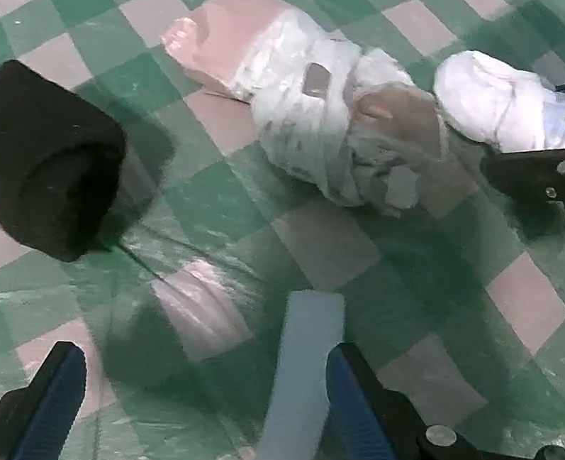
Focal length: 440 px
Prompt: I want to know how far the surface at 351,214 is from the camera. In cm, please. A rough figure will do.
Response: Approximately 17cm.

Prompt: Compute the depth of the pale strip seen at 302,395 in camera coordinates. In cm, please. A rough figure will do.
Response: The depth is 14cm.

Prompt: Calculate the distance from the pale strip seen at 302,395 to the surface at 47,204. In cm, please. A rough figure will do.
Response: ~10cm

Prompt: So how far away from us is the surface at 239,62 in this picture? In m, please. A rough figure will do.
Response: I'd say 0.16m.

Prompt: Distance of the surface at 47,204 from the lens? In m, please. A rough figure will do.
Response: About 0.11m from the camera.

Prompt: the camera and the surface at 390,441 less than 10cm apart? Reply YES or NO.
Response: YES.

